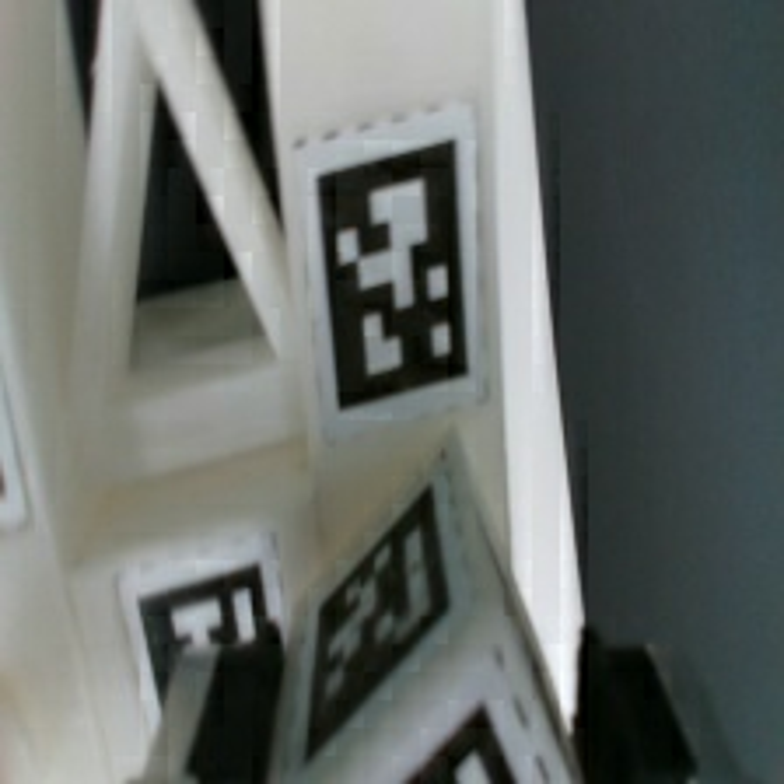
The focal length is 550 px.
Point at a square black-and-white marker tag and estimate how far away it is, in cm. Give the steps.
Pixel: (390, 208)
Opposite edges: (308, 276), (472, 263)
Apparent size = √((472 - 308)² + (276 - 263)²) = 165 px
Actual size ≈ 2.4 cm
Depth = focal length × actual size / apparent size = 550 × 2.4 / 165 = 8.0 cm
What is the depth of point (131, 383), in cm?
9.6
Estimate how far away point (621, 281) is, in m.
0.18
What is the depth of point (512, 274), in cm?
15.3
